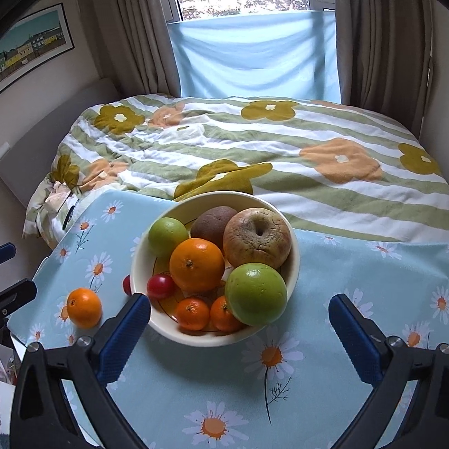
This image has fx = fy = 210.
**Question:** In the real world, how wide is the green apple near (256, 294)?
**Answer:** About 5.2 cm.

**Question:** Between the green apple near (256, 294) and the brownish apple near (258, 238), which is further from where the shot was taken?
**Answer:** The brownish apple.

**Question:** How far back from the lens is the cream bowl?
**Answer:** About 20.8 cm.

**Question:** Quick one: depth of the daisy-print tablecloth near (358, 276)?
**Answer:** About 22.6 cm.

